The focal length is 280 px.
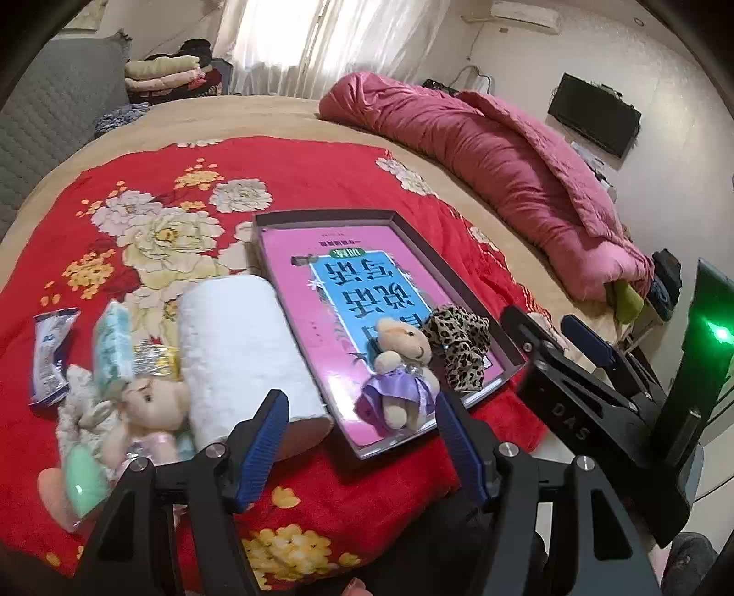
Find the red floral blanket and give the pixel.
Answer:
(320, 179)

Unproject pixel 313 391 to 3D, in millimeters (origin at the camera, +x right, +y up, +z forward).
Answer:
(-31, -44, 167)

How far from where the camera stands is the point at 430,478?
191 millimetres

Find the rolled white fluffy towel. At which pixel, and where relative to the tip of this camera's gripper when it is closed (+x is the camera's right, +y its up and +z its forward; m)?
(242, 348), offset (-0.073, 0.018, 0.028)

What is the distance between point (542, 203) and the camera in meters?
0.55

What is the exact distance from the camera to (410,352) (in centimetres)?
23.9

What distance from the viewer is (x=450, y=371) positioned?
0.25 metres

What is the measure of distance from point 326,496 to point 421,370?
13.0cm

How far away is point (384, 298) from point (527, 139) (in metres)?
0.67

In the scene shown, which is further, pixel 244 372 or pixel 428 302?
pixel 428 302

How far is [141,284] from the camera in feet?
0.79

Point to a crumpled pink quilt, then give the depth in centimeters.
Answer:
[504, 169], 61.3 centimeters

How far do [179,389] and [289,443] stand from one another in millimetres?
78

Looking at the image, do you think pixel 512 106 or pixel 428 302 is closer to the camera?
pixel 428 302

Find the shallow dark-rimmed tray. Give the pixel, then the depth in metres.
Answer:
(320, 216), 0.369 metres

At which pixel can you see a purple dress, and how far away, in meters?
[399,387], 0.214 meters

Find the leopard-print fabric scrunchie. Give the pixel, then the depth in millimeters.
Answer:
[461,342], 255 millimeters

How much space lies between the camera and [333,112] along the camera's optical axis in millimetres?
914

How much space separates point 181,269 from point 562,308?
63.4 centimetres

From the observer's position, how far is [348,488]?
7.21 inches

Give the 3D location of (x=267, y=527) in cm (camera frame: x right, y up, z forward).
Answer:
(-6.9, -14.6, 15.1)

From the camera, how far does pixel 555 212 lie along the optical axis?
1.731ft

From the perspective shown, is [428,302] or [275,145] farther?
[275,145]
